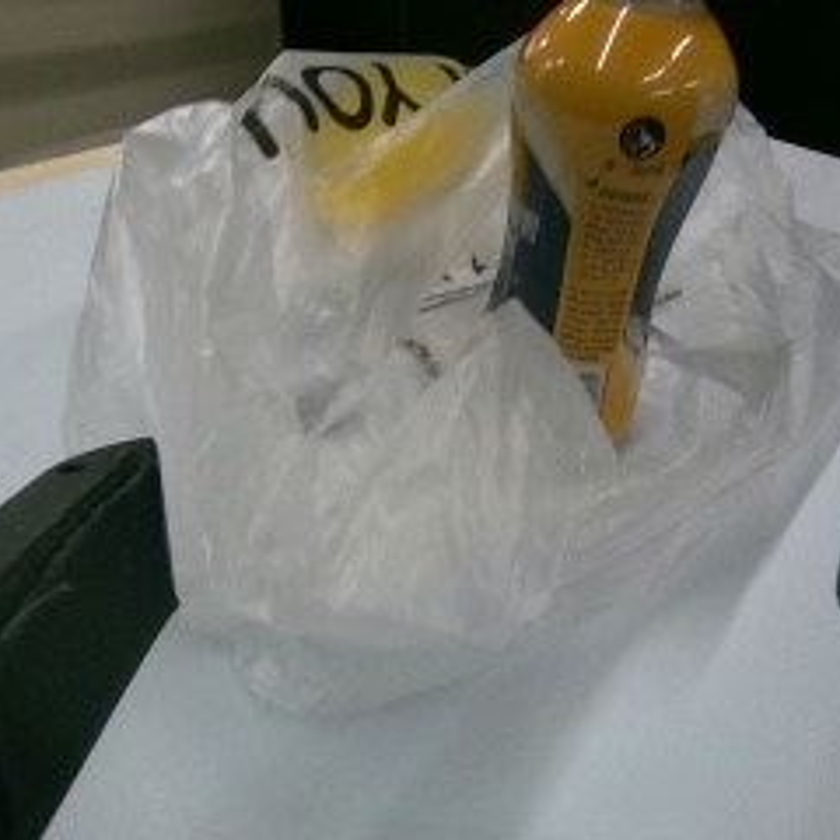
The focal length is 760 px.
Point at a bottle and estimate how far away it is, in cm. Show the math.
Position in the image: (607, 194)
Edge pixels: (511, 173), (677, 228)
Apparent span = √((677 - 511)² + (228 - 173)²) = 175 px
Real span ≈ 4.9 cm
Distance = focal length × real span / apparent span = 760 × 4.9 / 175 = 21.3 cm
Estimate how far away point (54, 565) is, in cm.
6.7
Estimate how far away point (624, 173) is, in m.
0.20
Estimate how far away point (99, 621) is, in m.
0.07
